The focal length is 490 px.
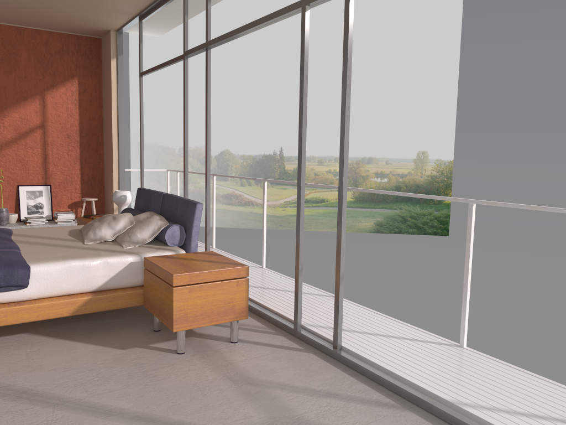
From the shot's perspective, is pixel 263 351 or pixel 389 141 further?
pixel 389 141

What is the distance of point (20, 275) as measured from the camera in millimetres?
3294

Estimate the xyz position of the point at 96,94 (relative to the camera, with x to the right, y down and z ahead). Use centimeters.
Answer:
(-299, -189, 786)

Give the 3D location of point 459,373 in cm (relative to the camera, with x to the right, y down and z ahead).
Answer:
(105, 96, 293)

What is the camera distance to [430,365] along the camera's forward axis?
3035 mm

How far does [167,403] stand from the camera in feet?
8.70

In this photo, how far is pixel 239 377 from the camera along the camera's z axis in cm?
299

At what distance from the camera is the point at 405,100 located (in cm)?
2320

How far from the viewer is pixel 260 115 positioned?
79.0 ft

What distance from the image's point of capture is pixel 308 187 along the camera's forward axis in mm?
24204

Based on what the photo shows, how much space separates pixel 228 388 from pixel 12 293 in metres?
1.65

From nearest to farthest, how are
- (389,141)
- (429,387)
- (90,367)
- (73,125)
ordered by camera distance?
(429,387), (90,367), (73,125), (389,141)

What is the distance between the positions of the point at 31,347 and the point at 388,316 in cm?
264

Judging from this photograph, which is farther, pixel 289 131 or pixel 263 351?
pixel 289 131

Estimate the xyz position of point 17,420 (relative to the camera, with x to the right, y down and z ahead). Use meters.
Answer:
(-1.33, 1.04, 2.46)

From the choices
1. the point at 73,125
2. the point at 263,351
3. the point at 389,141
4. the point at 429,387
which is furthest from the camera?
the point at 389,141

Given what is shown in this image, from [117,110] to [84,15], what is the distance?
1.42 m

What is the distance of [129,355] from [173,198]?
5.43 ft

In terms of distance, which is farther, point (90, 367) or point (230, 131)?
point (230, 131)

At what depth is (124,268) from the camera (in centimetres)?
372

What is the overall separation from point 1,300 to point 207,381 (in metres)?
1.54

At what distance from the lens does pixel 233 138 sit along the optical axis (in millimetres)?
24369

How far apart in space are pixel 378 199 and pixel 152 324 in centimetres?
2083
